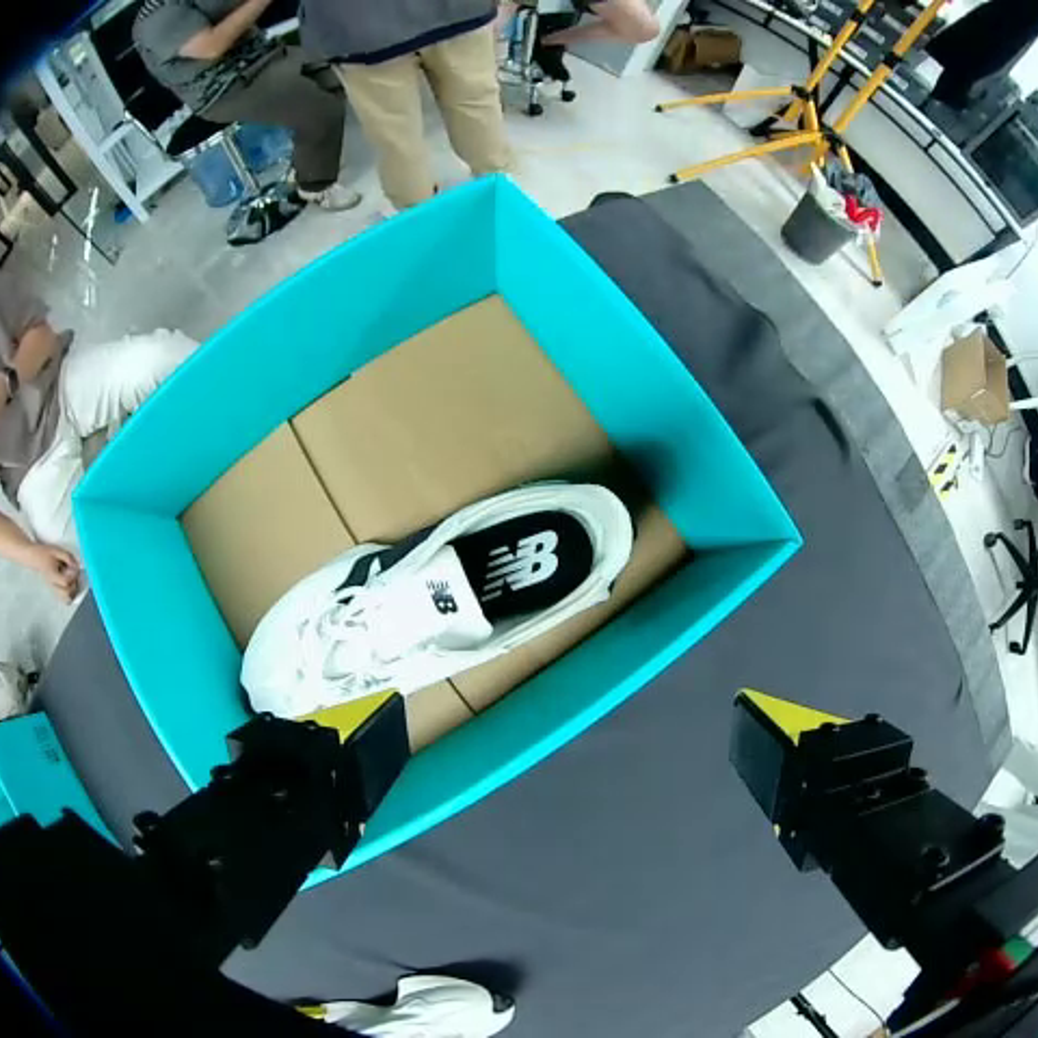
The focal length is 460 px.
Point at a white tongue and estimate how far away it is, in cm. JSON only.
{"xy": [431, 604], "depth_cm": 23.1}
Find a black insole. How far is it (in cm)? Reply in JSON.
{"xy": [526, 561], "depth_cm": 29.1}
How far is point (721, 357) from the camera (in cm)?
38.4
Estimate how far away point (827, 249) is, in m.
1.26
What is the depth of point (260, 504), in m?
0.31
